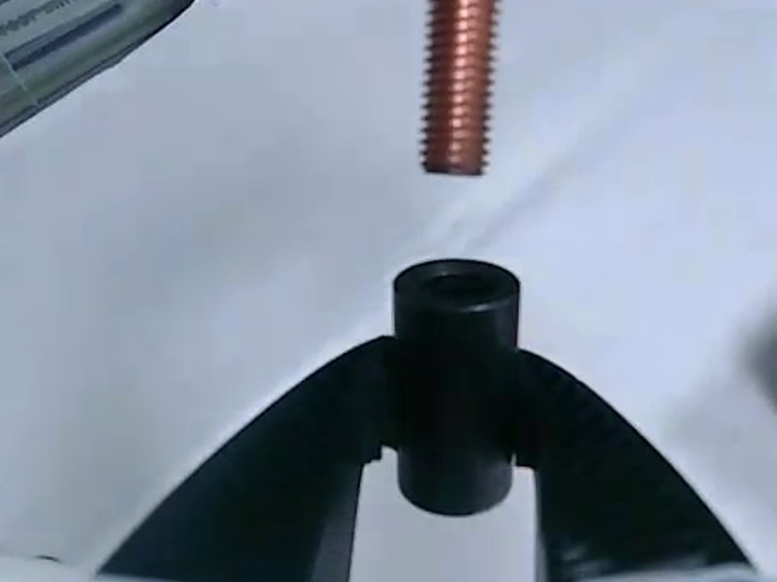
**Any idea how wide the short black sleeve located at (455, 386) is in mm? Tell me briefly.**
23mm wide.

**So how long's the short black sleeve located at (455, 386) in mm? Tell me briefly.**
Best guess, 46mm.

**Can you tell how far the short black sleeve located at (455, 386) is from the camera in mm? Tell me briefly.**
Roughly 130mm from the viewpoint.

